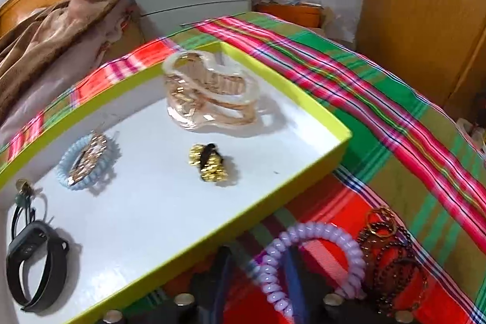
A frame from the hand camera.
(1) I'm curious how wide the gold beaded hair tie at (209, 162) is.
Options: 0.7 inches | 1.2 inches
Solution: 0.7 inches
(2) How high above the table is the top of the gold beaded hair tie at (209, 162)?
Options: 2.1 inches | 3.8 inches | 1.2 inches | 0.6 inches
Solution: 0.6 inches
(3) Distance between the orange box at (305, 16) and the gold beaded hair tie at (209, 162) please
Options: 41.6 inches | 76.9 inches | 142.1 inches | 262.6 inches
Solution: 41.6 inches
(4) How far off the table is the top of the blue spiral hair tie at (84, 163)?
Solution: 0.7 inches
